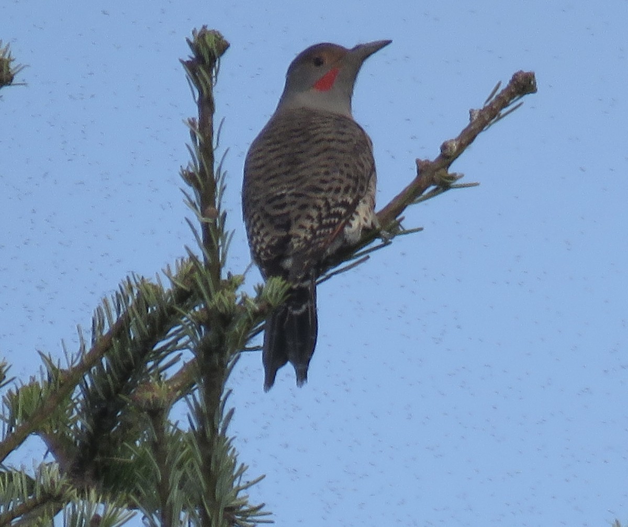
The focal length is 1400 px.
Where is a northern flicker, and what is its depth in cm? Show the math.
Location: (307, 191)
Opposite edges: (267, 389), (330, 45)
Size in the image = sqrt((330 - 267)^2 + (389 - 45)^2) = 350 px
Real size: about 27.0 cm
Distance from the camera = focal length * real size / size in the image = 1400 * 27.0 / 350 = 108.0 cm
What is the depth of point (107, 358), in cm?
68.4
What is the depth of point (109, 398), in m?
0.69
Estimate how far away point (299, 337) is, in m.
0.91
